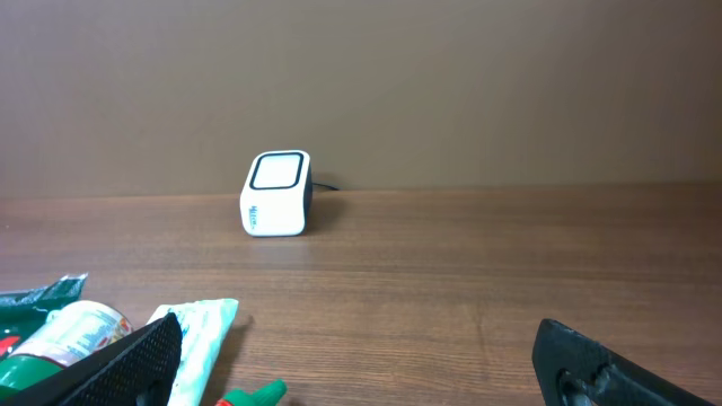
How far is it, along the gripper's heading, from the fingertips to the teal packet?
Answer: Something like 222 mm.
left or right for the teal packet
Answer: I'd say left.
